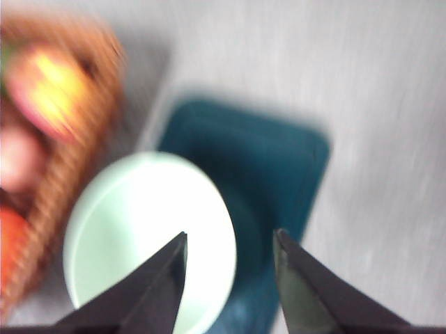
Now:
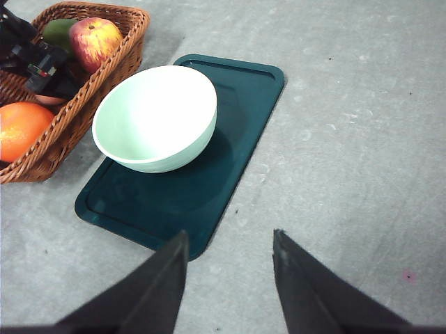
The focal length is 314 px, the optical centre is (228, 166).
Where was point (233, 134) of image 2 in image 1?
[257, 247]
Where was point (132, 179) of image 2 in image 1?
hidden
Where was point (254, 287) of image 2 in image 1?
out of view
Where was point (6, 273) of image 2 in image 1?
out of view
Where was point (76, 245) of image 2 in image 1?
out of view
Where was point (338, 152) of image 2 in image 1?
[414, 295]
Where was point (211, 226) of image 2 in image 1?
out of view
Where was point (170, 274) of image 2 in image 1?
on the gripper
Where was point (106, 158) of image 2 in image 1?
hidden
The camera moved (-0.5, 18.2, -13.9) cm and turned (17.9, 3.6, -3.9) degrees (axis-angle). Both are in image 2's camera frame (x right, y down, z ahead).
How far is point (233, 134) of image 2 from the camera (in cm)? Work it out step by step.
Match in image 1: (257, 247)
Lens distortion: small
Without the rotation = (257, 247) rotated by (-17.9, -3.6, 3.9) degrees = (230, 366)
Disparity in y = 366 - 134 = 232 px
Pixels from centre = 366 - 166 = 200 px
Depth = (focal length × move down - pixels from centre × move ahead) / disparity = (314 × 18.2 - 200 × (-13.9)) / 232 = (5714.8 - (-2780)) / 232 = 8494.8 / 232 = 36.6 cm
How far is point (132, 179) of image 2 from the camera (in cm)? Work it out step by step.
Match in image 1: hidden, so can't triangulate
Depth ≈ 35.9 cm
